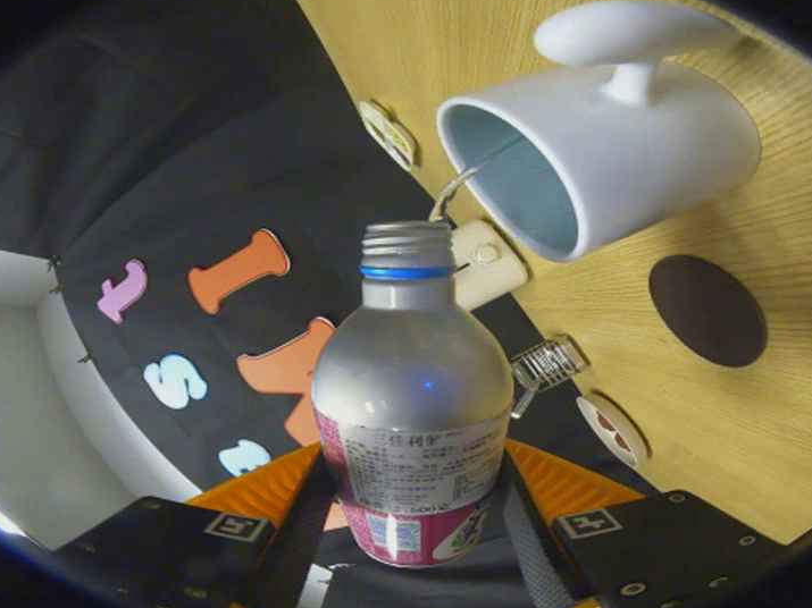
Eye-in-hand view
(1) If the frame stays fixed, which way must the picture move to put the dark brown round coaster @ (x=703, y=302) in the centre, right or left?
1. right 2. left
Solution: 2
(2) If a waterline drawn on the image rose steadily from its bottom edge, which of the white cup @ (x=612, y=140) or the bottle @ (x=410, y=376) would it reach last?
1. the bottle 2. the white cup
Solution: 2
